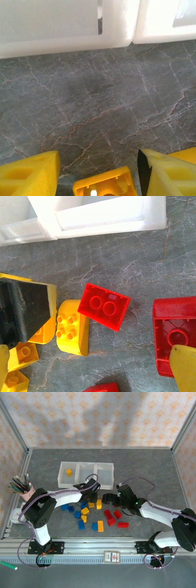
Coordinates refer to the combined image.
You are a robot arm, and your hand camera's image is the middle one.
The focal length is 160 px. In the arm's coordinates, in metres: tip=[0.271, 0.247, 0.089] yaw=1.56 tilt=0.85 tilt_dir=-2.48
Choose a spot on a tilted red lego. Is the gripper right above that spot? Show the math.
Tilted red lego: at (104, 305)
Spot straight below the gripper: (134, 340)
Gap right in the picture ≈ -0.019 m
Gap up in the picture ≈ 0.033 m
Picture right, in the arm's axes = (cos(yaw), sin(yaw)) = (cos(1.56), sin(1.56)) = (0.011, 1.000)
Picture up, in the arm's axes = (-sin(yaw), cos(yaw)) = (-1.000, 0.011)
Move = gap right × picture right + gap up × picture up = -0.019 × (0.011, 1.000) + 0.033 × (-1.000, 0.011) = (-0.033, -0.019) m
New position = tip + move = (0.271, 0.247) + (-0.033, -0.019) = (0.238, 0.228) m
Length of the move = √((-0.033)² + (-0.019)²) = 0.038 m
Lined up (within 0.02 m)? 0.038 ≥ 0.02, so no
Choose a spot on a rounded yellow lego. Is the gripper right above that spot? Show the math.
Rounded yellow lego: at (73, 326)
Spot straight below the gripper: (134, 340)
Gap right in the picture ≈ -0.058 m
Gap up in the picture ≈ 0.012 m
Picture right, in the arm's axes = (cos(yaw), sin(yaw)) = (cos(1.56), sin(1.56)) = (0.011, 1.000)
Picture up, in the arm's axes = (-sin(yaw), cos(yaw)) = (-1.000, 0.011)
Move = gap right × picture right + gap up × picture up = -0.058 × (0.011, 1.000) + 0.012 × (-1.000, 0.011) = (-0.013, -0.058) m
New position = tip + move = (0.271, 0.247) + (-0.013, -0.058) = (0.258, 0.189) m
Length of the move = √((-0.013)² + (-0.058)²) = 0.059 m
Lined up (within 0.02 m)? 0.059 ≥ 0.02, so no
